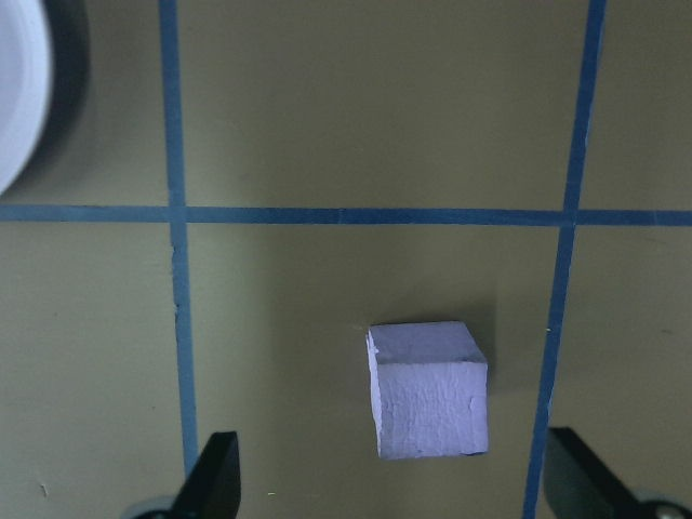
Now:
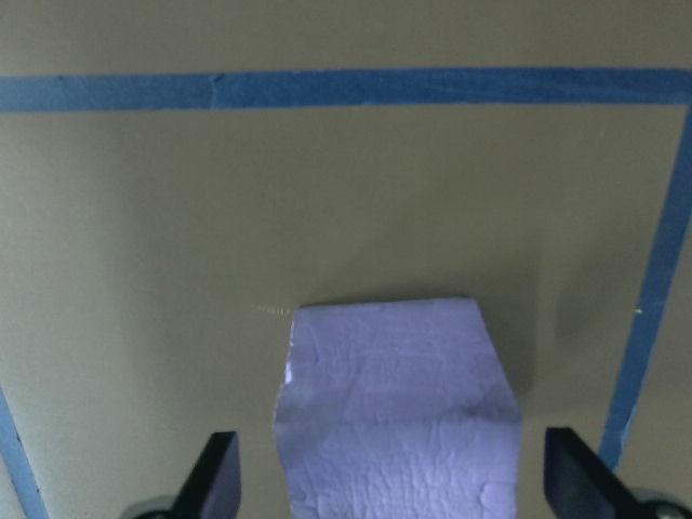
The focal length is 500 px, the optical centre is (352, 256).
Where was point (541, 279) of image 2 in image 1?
[497, 311]
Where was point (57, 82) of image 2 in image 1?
[266, 210]
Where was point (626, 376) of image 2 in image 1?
[546, 368]
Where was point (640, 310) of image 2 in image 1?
[549, 329]
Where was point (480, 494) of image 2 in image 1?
[470, 403]
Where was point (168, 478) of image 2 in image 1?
[281, 436]
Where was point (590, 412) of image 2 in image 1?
[529, 391]
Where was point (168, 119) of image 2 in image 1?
[316, 228]
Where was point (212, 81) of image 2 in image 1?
[340, 211]
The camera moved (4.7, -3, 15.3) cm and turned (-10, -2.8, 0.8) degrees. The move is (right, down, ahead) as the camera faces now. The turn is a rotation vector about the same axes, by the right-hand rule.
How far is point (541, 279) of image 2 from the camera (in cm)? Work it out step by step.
In image 1: (497, 311)
Lens distortion: small
Without the rotation = (497, 311) rotated by (10, 2.8, -0.8) degrees = (524, 221)
Parallax in y = 221 − 279 = -58 px
Pixels from centre = 221 − 256 = -35 px
Depth = (focal length × move down − pixels from centre × move ahead) / parallax = (500 × (-3) − (-35) × 15.3) / (-58) = (-1500 − (-535.5)) / (-58) = -964.5 / (-58) = 16.6 cm
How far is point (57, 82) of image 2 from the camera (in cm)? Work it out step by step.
In image 1: (266, 210)
Lens distortion: small
Without the rotation = (266, 210) rotated by (10, 2.8, -0.8) degrees = (287, 121)
Parallax in x = 287 − 57 = 230 px
Pixels from centre = 287 − 352 = -65 px
Depth = (focal length × move right − pixels from centre × move ahead) / parallax = (500 × 4.7 − (-65) × 15.3) / 230 = (2350 − (-994.5)) / 230 = 3344.5 / 230 = 14.5 cm
